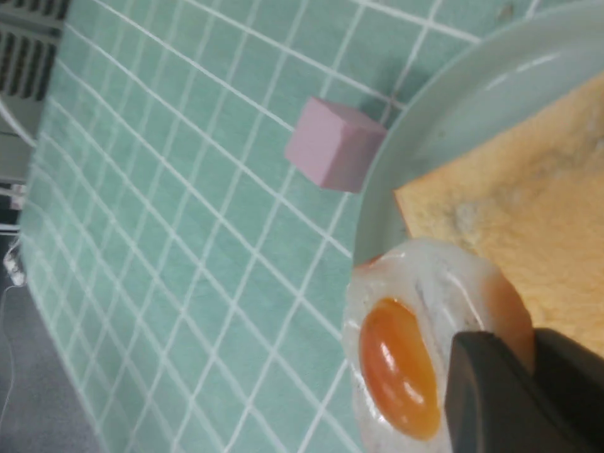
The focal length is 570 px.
From this vantage point, how far off is point [318, 274]?
Answer: Roughly 32.6 cm
Which has the larger depth value, point [490, 115] or point [351, 109]?
Answer: Point [351, 109]
Who's farther from the camera here, point [261, 70] or point [374, 277]?
Answer: Point [261, 70]
What's the range from the camera to point [238, 361]?
Answer: Roughly 37.2 cm
